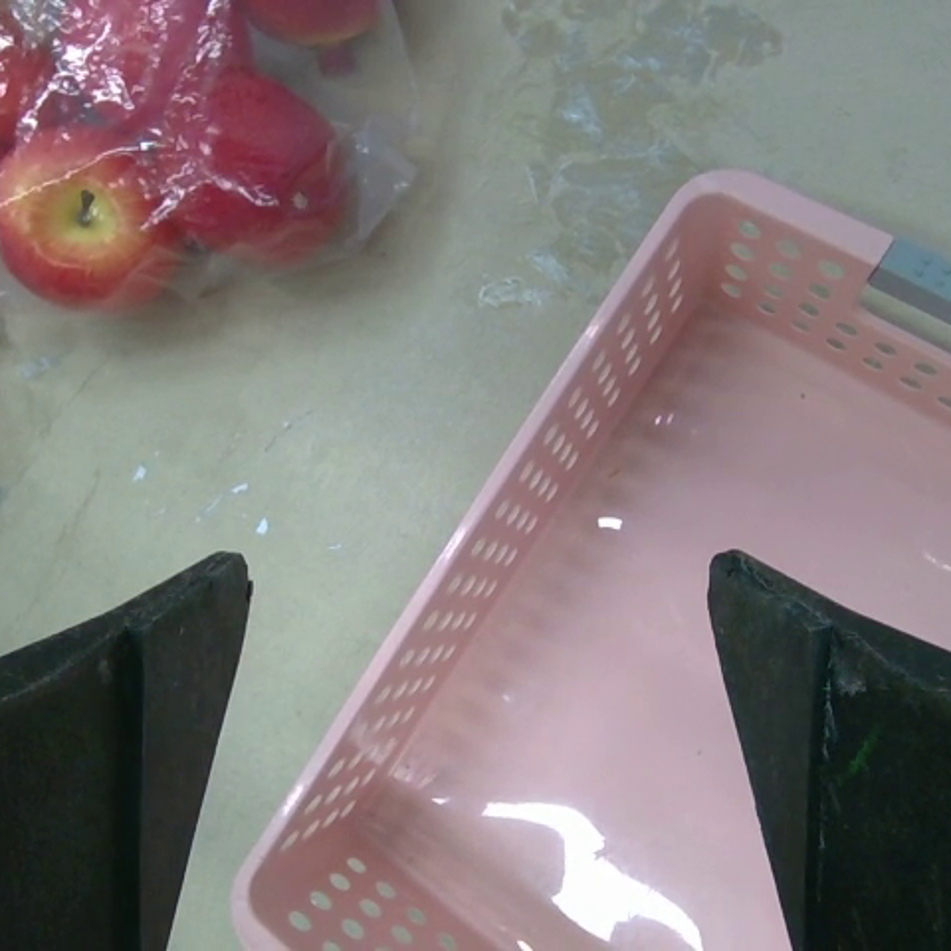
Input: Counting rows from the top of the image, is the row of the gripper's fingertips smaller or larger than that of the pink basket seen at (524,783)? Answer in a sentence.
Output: The row number is smaller for the gripper's fingertips.
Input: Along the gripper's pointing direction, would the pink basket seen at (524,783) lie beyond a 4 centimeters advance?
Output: nope
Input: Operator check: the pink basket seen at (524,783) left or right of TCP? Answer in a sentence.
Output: For the pink basket seen at (524,783), it's right.
